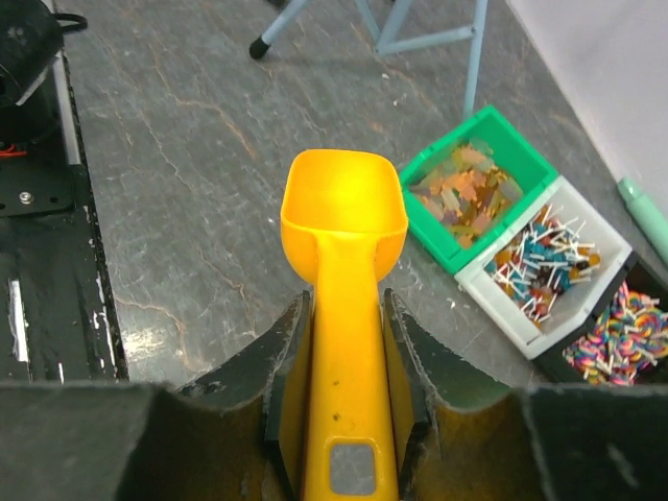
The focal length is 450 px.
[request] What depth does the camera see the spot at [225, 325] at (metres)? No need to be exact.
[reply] Approximately 0.43 m.
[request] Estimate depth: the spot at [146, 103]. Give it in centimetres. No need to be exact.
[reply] Approximately 50 cm.
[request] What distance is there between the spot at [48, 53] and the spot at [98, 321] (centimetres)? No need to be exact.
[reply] Approximately 22 cm.
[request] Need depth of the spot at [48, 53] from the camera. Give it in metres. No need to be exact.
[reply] Approximately 0.36 m.
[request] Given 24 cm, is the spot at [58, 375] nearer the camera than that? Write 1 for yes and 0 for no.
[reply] 0
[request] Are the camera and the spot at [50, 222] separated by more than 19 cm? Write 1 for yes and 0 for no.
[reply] 1
